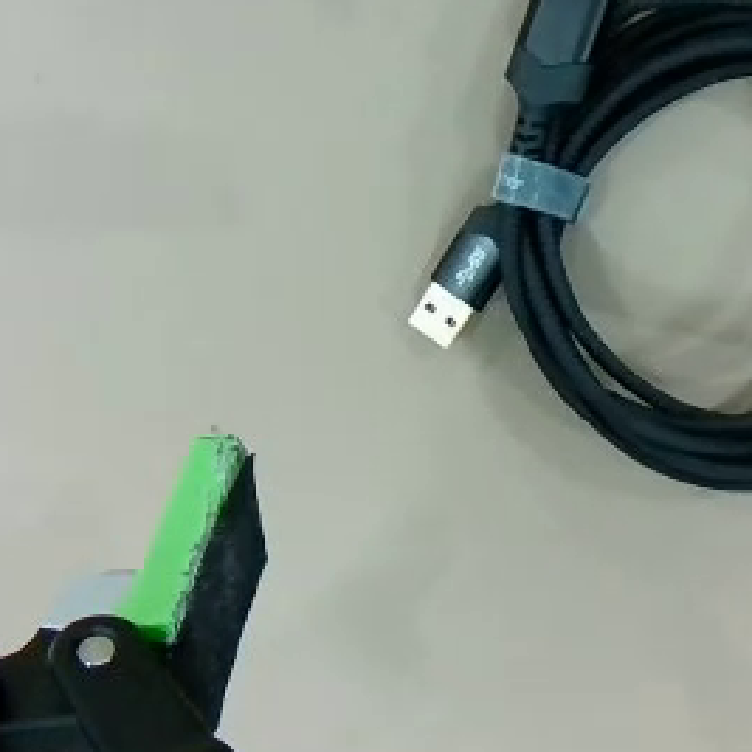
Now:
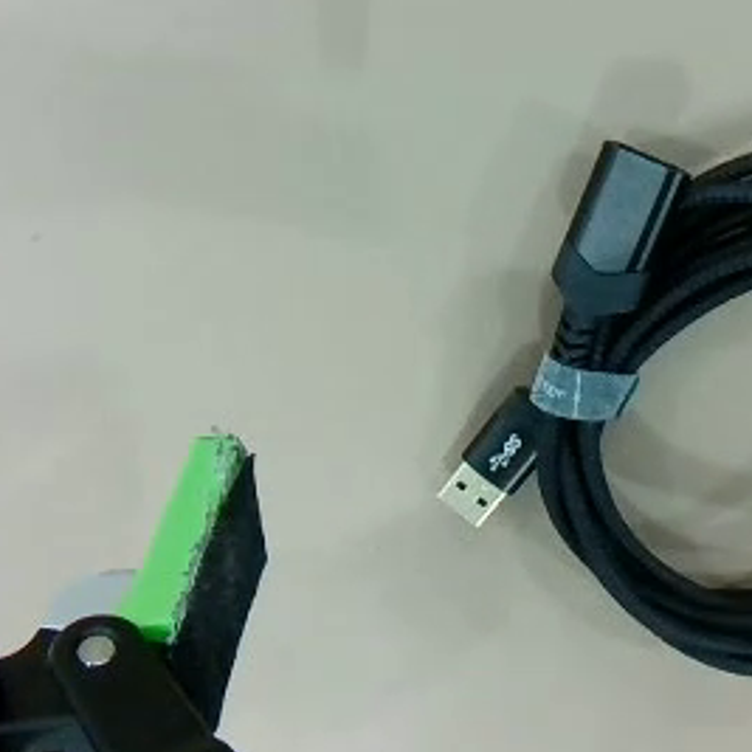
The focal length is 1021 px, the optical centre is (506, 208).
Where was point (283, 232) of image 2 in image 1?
[260, 68]
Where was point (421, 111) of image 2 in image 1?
out of view
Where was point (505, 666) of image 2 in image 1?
[482, 526]
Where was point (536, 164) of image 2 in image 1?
out of view
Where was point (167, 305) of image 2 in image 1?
[151, 148]
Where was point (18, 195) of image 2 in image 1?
[16, 52]
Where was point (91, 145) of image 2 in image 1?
out of view
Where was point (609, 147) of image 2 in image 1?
out of view
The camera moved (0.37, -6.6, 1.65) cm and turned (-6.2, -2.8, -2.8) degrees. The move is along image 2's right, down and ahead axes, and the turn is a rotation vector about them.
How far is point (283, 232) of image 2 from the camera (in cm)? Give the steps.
Match in image 1: (260, 68)
Lens distortion: small
With the camera's turn undone = (260, 68) rotated by (6.2, 2.8, 2.8) degrees = (317, -55)
Parallax in y = -55 - 232 = -287 px
Pixels from centre = -55 - 208 = -263 px
Depth = (focal length * move down - pixels from centre * move ahead) / parallax = (1021 * (-6.6) - (-263) * 1.65) / (-287) = (-6738.6 - (-433.95)) / (-287) = -6304.65 / (-287) = 22.0 cm
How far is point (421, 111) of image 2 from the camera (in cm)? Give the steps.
Match in image 1: out of view, so can't triangulate
Depth: about 20.9 cm
